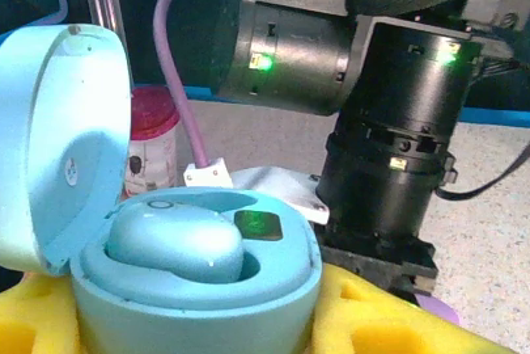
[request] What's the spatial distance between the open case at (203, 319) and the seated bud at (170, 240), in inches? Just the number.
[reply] 0.5
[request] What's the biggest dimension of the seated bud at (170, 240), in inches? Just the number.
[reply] 0.9
